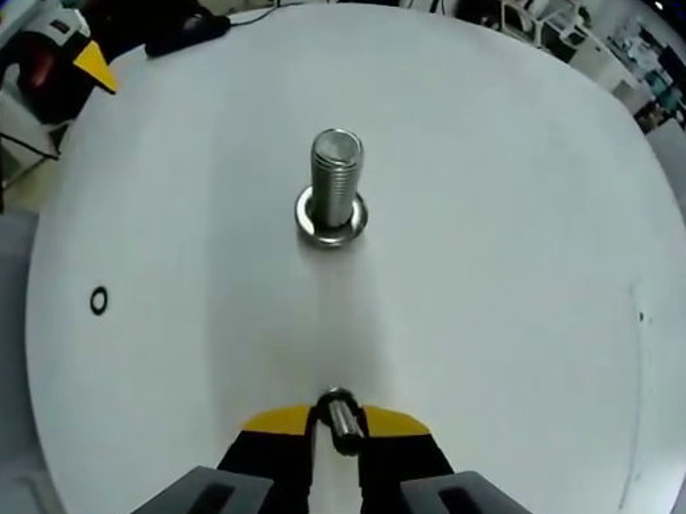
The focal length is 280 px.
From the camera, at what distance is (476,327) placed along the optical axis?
0.469 ft

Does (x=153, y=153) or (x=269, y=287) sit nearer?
(x=269, y=287)

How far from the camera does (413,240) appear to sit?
157 mm

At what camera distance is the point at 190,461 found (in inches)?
4.10

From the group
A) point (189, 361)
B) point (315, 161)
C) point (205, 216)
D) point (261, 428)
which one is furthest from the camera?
point (205, 216)

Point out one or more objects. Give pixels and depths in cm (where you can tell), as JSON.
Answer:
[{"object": "small bolt", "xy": [341, 419]}, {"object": "washer", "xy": [99, 301], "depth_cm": 12.8}]

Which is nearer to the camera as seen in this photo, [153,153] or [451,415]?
[451,415]

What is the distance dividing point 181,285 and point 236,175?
7.5 centimetres

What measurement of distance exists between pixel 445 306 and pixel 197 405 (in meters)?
0.144

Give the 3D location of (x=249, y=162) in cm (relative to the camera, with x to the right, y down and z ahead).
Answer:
(-5.8, -6.2, 16.6)

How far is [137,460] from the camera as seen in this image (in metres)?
0.098

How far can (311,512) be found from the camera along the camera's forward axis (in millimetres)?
101

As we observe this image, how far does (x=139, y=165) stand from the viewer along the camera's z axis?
162 millimetres

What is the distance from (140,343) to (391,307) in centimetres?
14.3

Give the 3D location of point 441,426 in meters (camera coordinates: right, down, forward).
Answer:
(0.054, 0.088, 0.123)

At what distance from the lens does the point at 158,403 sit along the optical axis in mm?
113

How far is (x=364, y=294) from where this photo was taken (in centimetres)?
14.4

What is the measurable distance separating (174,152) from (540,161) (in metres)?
0.300
